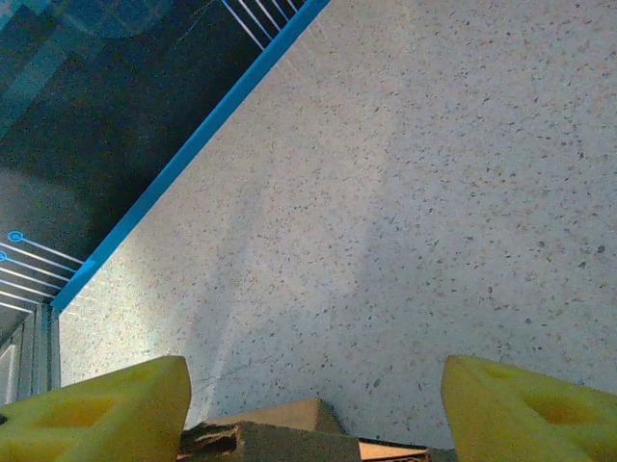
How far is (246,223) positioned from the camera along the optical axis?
374 millimetres

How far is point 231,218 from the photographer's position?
393 mm

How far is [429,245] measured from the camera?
0.820 ft

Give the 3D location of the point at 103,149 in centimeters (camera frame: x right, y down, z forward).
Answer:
(-28.9, -11.9, 52.4)

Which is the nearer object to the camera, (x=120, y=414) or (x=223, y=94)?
(x=120, y=414)

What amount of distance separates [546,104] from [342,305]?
192 millimetres

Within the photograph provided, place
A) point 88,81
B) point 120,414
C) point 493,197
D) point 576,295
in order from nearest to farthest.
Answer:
point 120,414, point 576,295, point 493,197, point 88,81

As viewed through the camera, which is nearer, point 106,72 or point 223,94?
point 106,72

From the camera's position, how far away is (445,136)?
0.28 meters

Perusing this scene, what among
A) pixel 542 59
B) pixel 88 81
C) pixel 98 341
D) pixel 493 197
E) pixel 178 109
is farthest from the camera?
pixel 178 109

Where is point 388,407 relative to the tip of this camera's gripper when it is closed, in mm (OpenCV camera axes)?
(44, 66, 125)

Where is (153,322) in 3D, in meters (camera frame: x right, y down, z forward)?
(-0.161, 0.091, 0.388)

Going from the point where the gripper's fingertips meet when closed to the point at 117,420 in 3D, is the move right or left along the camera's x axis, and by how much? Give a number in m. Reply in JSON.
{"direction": "left", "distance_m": 0.034}

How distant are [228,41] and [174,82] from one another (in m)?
0.10

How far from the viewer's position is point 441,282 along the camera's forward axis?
0.23m

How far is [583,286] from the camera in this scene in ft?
0.62

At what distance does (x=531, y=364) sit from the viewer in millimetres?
188

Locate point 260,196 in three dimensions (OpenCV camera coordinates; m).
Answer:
(-0.049, -0.038, 0.381)

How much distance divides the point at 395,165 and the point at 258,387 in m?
0.20

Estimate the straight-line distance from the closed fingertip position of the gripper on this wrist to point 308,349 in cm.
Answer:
17.9

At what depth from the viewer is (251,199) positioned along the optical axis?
38.9 centimetres

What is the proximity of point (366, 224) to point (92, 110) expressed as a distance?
420 mm

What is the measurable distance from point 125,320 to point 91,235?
0.22m

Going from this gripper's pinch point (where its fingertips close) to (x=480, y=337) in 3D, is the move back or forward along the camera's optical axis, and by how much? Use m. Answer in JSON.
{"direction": "forward", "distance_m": 0.114}

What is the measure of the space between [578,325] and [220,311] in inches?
10.38

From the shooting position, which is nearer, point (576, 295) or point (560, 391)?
point (560, 391)

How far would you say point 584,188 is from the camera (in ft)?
0.69
